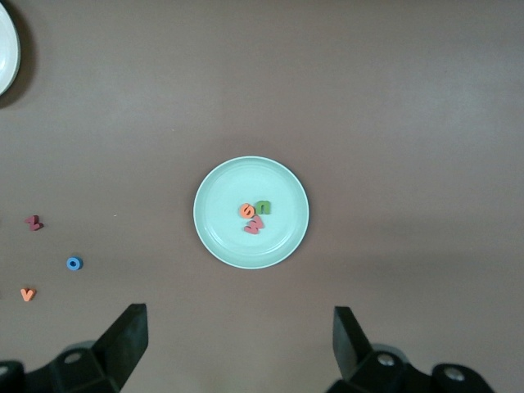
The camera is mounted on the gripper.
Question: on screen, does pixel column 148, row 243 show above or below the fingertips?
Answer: Above

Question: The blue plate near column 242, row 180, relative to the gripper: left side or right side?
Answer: Left

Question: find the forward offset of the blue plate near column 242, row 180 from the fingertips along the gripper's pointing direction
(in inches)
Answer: 15.7 inches

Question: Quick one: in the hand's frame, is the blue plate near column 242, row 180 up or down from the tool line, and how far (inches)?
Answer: Up by 1.7 inches

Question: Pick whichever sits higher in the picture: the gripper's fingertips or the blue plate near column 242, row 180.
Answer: The blue plate near column 242, row 180

